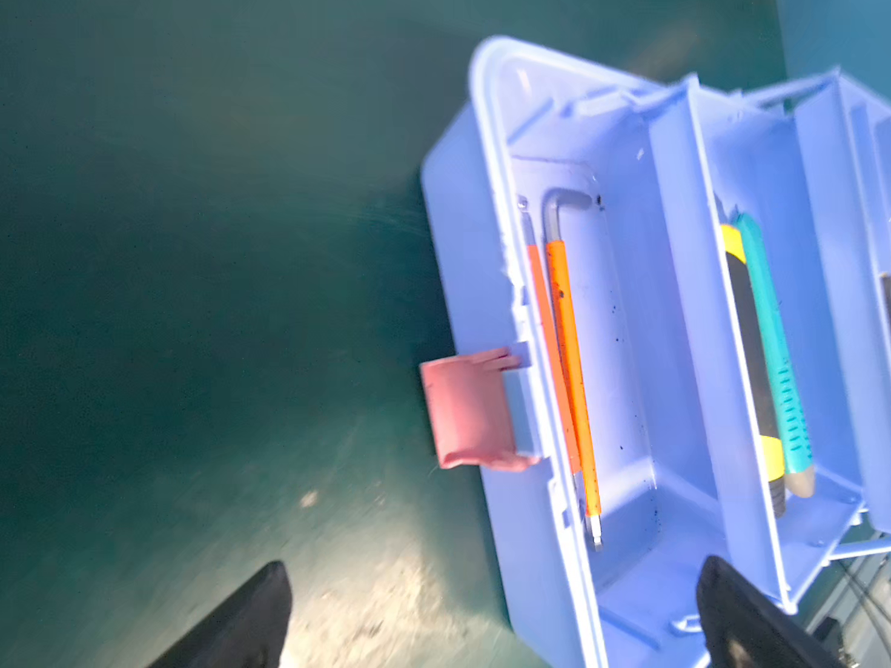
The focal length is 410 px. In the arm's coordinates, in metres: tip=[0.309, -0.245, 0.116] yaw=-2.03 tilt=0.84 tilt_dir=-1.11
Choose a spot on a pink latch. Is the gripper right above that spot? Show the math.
Pink latch: pixel (472, 424)
Where the gripper would land: (359, 491)
Error right in the picture ≈ 0.039 m
Error up in the picture ≈ 0.026 m
Picture right, in the arm's axes = (cos(yaw), sin(yaw)) = (cos(-2.03), sin(-2.03)) = (-0.443, -0.896)
Picture up, in the arm's axes = (-sin(yaw), cos(yaw)) = (0.896, -0.443)
Move = error right × picture right + error up × picture up = 0.039 × (-0.443, -0.896) + 0.026 × (0.896, -0.443) = (0.006, -0.046) m
New position = tip + move = (0.309, -0.245) + (0.006, -0.046) = (0.315, -0.291) m
Distance to move = √(0.006² + (-0.046)²) = 0.046 m
Lined up (within 0.02 m)? 0.046 ≥ 0.02, so no
